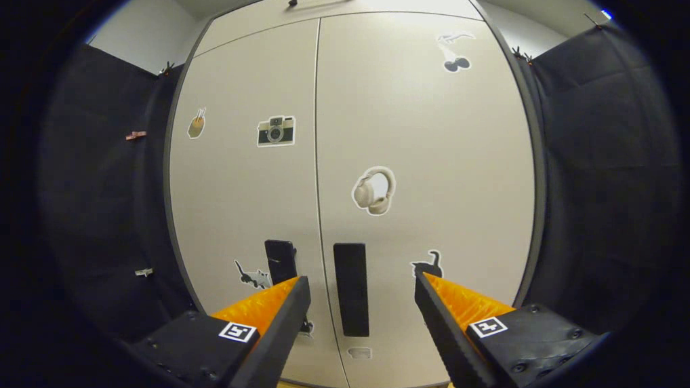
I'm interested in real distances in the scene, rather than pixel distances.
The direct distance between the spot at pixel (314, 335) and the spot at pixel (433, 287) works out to ten inches.
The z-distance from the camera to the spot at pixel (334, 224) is nine inches.
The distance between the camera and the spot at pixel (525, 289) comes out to seven inches.
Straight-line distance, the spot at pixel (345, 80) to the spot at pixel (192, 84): eleven inches.
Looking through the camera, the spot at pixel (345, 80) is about nine inches away.
